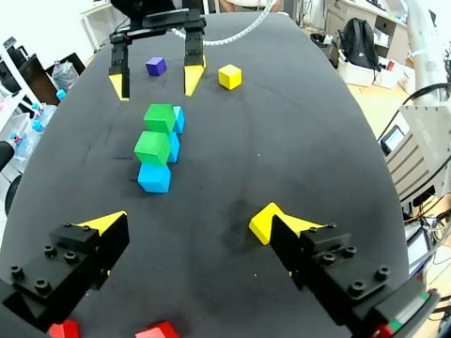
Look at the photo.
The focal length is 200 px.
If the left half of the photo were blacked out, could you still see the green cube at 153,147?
no

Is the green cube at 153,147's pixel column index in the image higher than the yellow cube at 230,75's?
no

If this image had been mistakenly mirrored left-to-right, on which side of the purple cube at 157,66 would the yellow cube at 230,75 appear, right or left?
left

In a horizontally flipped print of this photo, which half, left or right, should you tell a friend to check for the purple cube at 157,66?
right

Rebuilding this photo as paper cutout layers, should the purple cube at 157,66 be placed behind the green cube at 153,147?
yes

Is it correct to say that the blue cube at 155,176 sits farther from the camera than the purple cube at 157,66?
no

